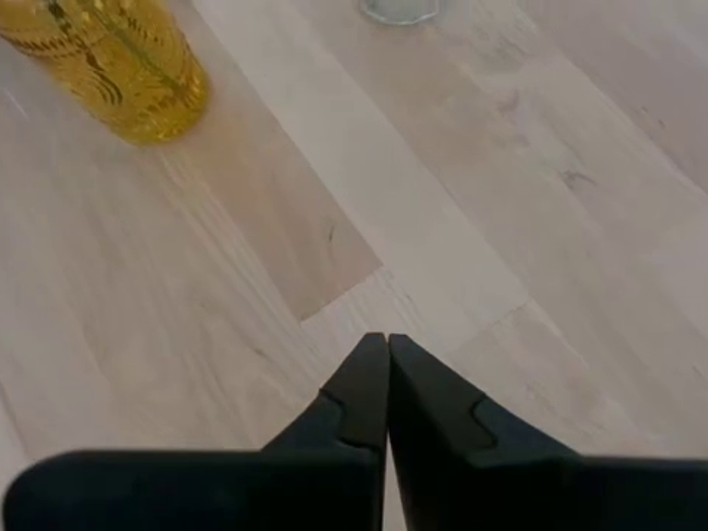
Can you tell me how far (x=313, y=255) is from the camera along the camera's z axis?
0.233 m

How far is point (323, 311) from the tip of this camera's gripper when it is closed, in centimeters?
11.8

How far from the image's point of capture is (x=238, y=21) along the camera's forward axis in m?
0.273

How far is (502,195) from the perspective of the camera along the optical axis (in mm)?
231

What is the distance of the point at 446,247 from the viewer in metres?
0.227

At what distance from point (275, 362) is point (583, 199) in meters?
0.164

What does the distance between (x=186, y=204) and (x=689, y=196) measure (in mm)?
244

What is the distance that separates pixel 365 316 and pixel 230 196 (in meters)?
0.093

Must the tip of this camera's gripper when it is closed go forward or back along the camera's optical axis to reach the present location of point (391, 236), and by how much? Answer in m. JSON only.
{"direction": "forward", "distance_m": 0.122}

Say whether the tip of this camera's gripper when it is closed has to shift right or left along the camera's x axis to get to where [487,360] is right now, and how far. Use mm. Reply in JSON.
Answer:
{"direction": "right", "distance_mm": 51}

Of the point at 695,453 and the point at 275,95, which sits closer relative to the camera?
the point at 695,453

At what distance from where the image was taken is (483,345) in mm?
214

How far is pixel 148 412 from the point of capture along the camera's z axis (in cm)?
22.0

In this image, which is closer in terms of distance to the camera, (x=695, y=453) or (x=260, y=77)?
(x=695, y=453)

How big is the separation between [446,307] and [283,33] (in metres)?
0.178

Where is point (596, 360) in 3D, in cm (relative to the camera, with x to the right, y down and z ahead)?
(10.5, 4.1, 20.8)

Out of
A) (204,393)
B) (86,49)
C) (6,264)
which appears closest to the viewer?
(86,49)

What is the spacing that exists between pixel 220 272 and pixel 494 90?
0.549 ft

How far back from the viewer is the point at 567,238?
0.223 m

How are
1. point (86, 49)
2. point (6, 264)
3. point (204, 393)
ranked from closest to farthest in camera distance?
point (86, 49) → point (204, 393) → point (6, 264)

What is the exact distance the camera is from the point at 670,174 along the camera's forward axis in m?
0.226

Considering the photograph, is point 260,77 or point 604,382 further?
point 260,77

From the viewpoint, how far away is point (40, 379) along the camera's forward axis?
0.753 ft

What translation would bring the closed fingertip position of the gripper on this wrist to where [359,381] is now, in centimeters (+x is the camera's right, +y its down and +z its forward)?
(-0.8, 0.0, -3.2)

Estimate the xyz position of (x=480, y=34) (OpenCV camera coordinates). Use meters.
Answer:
(0.067, -0.123, 0.255)

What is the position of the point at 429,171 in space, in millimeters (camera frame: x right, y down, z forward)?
(38, -47, 238)

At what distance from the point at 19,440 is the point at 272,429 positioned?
4.89 inches
